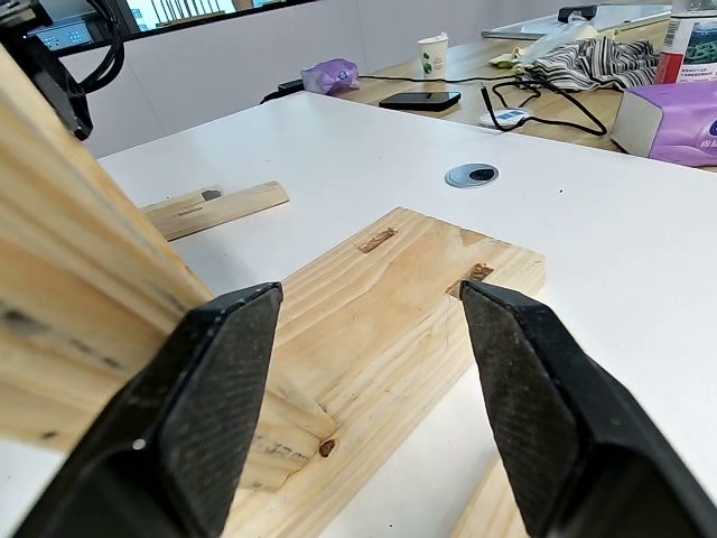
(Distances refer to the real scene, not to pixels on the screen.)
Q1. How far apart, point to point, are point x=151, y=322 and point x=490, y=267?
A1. ~19.5 centimetres.

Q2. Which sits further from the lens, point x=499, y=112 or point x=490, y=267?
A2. Point x=499, y=112.

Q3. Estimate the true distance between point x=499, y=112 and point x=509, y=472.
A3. ~59.5 centimetres.

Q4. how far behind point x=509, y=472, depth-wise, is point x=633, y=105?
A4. ~30.6 centimetres.

